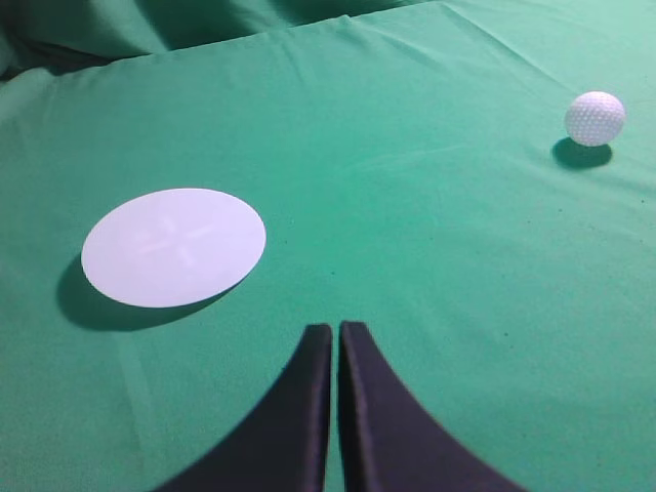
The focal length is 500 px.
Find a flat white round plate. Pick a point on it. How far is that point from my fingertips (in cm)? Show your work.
Where the fingertips would meet: at (337, 361), depth ≈ 12.0 cm
Flat white round plate: at (174, 247), depth ≈ 34.1 cm
Forward = object depth − fingertip depth = 34.1 − 12.0 = 22.1 cm
Right of the fingertips ≈ -10.6 cm
Down from the fingertips ≈ -1.9 cm
Straight-line distance = √(forward² + right² + down²) = √(22.1² + (-10.6)² + (-1.9)²) = 24.6 cm
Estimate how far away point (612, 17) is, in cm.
58.4
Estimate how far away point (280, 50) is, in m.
0.620
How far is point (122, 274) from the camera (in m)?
0.322
